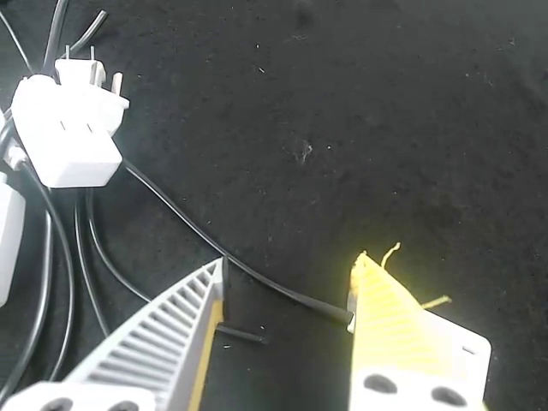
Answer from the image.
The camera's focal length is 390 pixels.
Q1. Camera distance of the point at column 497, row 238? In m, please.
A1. 0.218

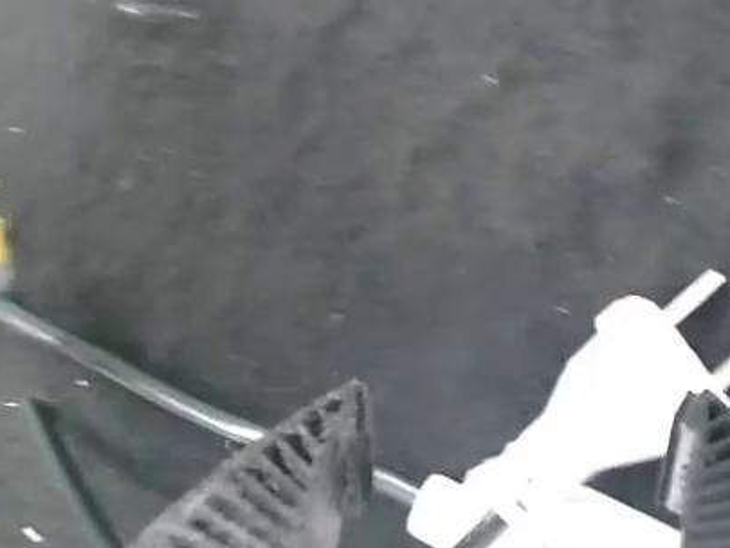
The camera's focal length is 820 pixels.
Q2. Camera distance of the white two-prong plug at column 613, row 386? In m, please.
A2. 0.135

